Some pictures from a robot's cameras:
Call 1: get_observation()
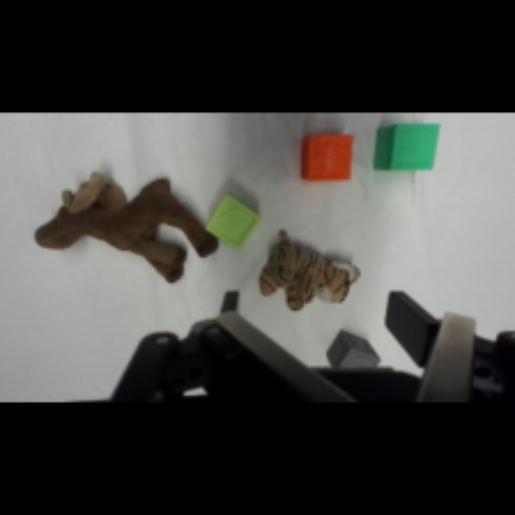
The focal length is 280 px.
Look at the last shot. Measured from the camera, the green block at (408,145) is 34.3 cm away.
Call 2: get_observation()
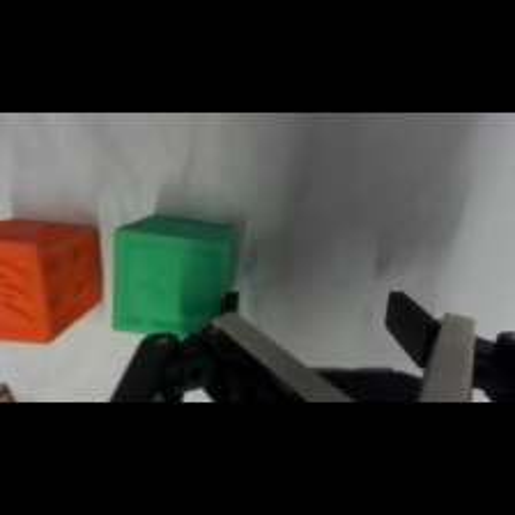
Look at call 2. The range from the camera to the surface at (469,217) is 17.3 cm.
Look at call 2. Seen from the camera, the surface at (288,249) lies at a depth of 17.8 cm.
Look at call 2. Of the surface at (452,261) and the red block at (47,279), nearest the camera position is the red block at (47,279).
